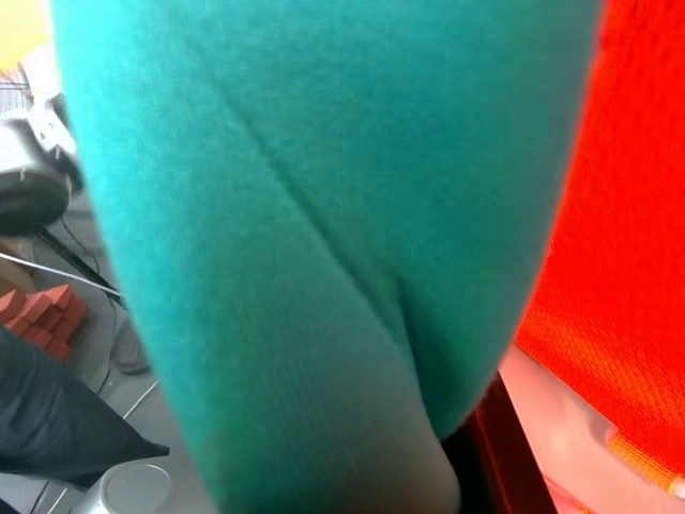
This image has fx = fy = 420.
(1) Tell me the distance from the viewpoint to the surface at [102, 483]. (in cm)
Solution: 33.8 centimeters
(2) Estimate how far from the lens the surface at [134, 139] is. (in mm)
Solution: 52 millimeters
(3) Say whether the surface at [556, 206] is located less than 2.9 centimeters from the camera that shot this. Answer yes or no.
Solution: No
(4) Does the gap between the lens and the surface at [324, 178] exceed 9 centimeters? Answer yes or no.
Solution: No
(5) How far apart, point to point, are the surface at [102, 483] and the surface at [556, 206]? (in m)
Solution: 0.402 meters
